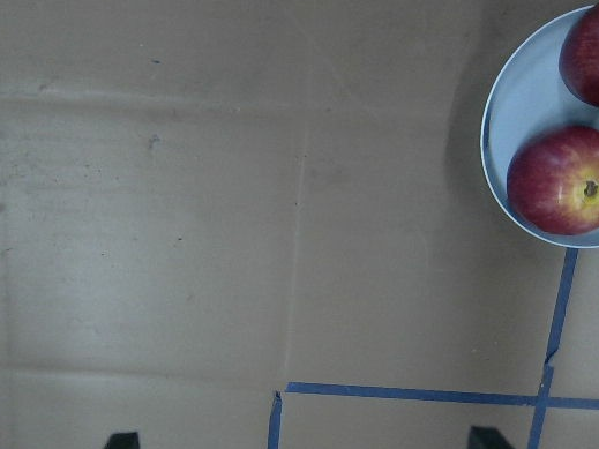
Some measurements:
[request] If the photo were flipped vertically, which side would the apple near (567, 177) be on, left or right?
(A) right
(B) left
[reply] (A)
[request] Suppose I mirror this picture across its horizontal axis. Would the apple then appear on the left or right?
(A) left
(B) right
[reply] (B)
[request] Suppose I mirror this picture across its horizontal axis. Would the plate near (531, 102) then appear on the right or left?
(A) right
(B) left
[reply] (A)
